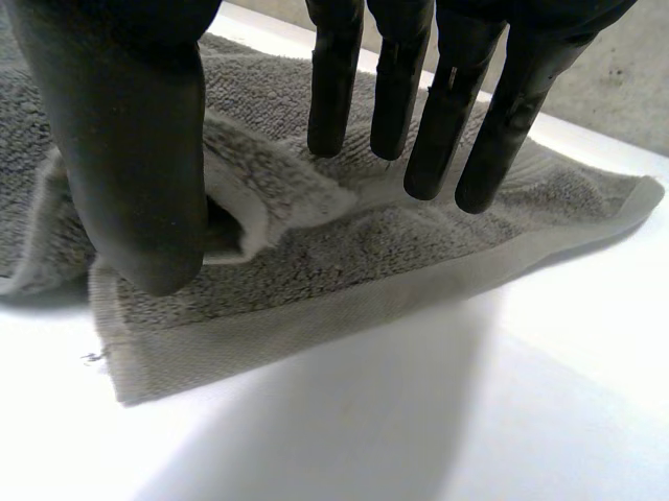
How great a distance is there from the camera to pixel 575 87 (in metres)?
0.58

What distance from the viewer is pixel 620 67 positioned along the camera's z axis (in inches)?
21.23

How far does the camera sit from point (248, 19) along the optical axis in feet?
2.46

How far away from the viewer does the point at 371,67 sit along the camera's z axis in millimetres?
649

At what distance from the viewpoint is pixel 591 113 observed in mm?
576

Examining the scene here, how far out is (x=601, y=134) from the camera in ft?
1.89

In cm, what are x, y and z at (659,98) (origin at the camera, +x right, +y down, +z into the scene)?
(42.6, -19.3, 53.0)

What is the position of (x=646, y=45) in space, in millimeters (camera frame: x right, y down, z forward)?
(400, -256, 517)

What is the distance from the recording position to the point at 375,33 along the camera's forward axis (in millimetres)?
709

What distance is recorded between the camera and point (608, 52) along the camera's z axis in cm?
54.1

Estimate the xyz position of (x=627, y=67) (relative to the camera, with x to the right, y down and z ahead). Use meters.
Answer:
(0.390, -0.236, 0.535)

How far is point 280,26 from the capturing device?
0.75m
